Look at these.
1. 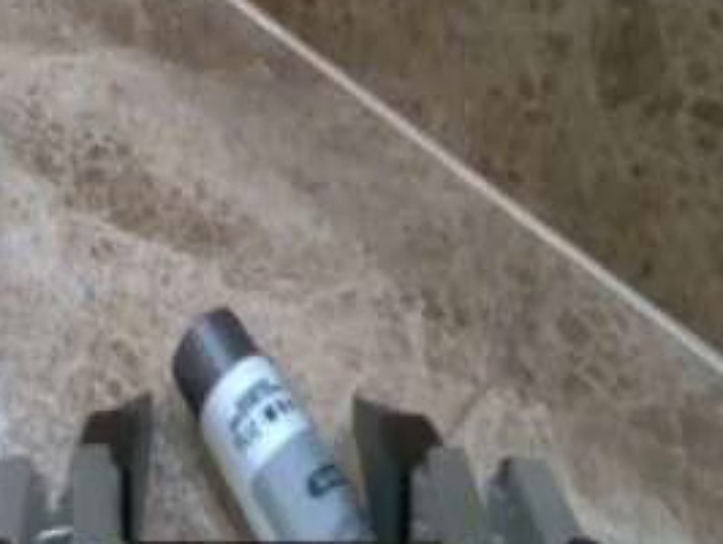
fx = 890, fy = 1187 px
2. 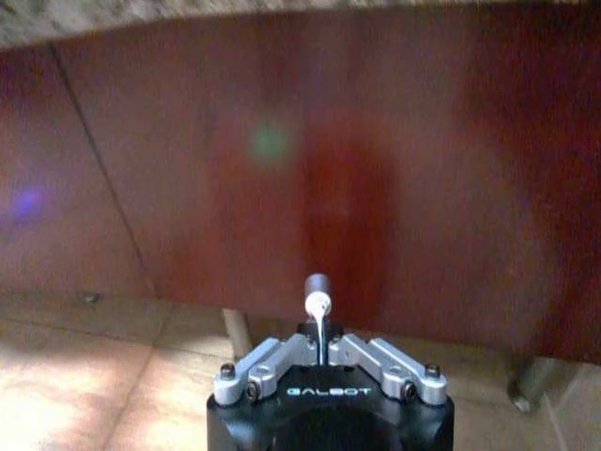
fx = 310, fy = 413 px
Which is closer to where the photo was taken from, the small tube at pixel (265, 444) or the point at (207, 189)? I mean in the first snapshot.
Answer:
The small tube at pixel (265, 444).
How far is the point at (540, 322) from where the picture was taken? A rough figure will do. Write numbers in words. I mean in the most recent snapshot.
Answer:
Seventeen inches.
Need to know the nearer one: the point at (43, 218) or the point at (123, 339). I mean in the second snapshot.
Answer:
The point at (43, 218).
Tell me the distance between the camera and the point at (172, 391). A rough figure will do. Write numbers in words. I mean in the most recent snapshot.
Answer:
Twenty-seven inches.
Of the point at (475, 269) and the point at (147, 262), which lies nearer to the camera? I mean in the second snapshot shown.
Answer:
The point at (475, 269).
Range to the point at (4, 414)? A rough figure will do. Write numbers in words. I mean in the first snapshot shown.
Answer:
Nine inches.
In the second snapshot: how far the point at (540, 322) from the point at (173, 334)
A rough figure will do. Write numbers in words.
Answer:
Thirty inches.
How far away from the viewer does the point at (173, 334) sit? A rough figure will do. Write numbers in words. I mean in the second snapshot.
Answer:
Thirty-one inches.
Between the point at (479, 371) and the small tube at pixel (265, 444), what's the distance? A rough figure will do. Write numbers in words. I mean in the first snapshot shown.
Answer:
Three inches.
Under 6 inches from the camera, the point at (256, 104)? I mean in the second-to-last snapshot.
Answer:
No.
